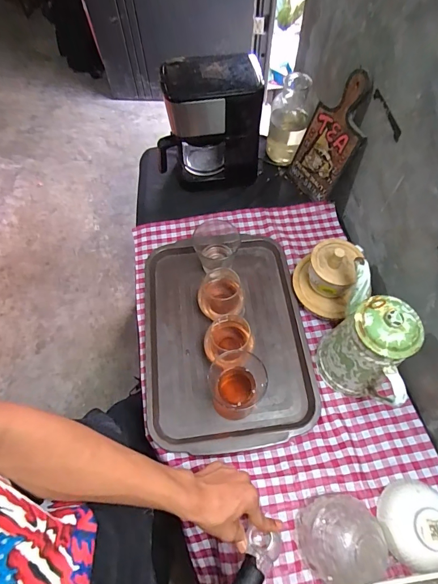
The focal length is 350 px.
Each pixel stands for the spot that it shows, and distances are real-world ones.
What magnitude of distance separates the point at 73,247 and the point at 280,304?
1119 millimetres

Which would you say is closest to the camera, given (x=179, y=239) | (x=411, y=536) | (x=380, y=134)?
(x=411, y=536)

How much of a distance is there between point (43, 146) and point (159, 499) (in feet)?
5.792

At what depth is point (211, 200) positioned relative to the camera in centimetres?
86.7

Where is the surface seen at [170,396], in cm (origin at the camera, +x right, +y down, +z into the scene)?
(-8.7, 18.9, 63.6)

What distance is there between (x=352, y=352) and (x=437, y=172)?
0.292 meters

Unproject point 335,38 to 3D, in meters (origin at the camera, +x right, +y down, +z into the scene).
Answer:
(0.264, -0.572, 0.748)

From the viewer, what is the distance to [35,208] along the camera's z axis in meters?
1.572

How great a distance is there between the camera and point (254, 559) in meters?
0.435

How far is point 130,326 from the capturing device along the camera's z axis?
4.591 ft

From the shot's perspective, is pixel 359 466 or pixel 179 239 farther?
pixel 179 239

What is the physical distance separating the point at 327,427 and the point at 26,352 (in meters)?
1.193

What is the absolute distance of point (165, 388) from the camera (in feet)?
2.101

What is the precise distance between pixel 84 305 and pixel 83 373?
0.265 metres

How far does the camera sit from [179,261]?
0.759 metres

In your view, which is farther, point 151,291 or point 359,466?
point 151,291

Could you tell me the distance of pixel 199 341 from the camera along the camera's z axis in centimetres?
67.1

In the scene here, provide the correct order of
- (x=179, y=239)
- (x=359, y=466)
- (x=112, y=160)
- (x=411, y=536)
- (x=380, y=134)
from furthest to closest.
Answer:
(x=112, y=160) → (x=179, y=239) → (x=380, y=134) → (x=359, y=466) → (x=411, y=536)

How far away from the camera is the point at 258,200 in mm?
863

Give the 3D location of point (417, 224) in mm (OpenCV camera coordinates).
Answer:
(324, -110, 548)

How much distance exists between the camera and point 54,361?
53.46 inches

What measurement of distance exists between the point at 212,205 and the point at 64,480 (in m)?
0.683

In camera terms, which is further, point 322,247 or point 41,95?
point 41,95
